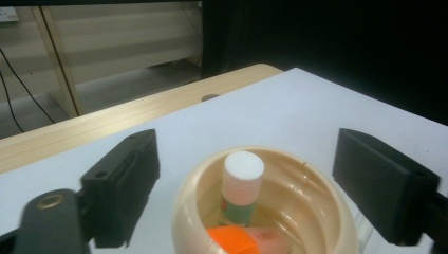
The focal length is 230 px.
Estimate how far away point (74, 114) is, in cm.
135.4
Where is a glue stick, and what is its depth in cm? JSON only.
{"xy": [243, 164], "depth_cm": 14.6}
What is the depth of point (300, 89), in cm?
46.5
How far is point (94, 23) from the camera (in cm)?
121.1
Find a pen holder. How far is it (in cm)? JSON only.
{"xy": [300, 205], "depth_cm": 16.3}
